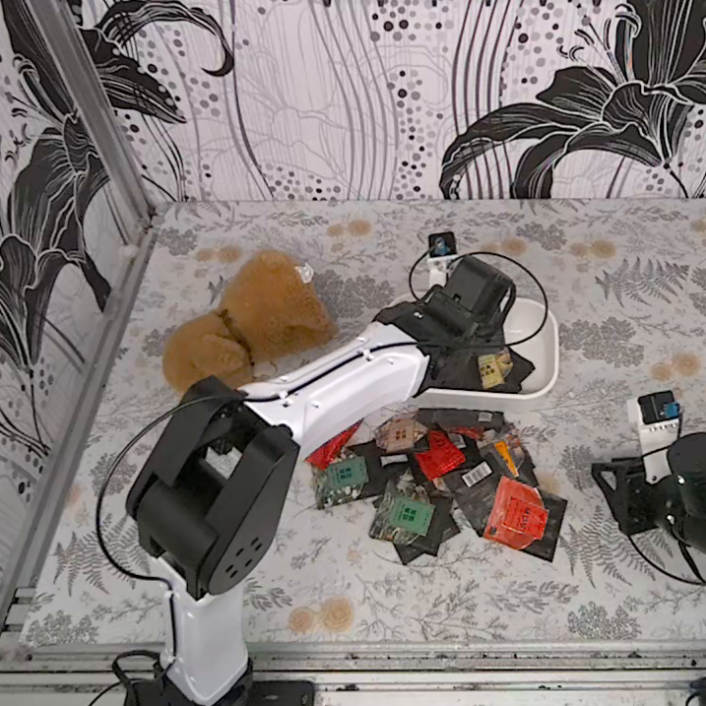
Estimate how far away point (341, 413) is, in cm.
57.3
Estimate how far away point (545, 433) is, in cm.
97.1
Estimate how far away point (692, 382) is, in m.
1.021
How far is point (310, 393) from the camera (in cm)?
54.4
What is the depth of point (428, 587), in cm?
84.3
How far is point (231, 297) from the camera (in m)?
0.982
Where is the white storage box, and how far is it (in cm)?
(531, 326), 107.7 cm
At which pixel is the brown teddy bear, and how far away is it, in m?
(272, 307), 0.969 m
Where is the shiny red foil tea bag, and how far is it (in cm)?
(331, 449), 93.1 cm
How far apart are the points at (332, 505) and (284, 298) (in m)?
0.277
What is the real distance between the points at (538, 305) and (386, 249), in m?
0.296
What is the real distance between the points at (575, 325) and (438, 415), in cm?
26.3
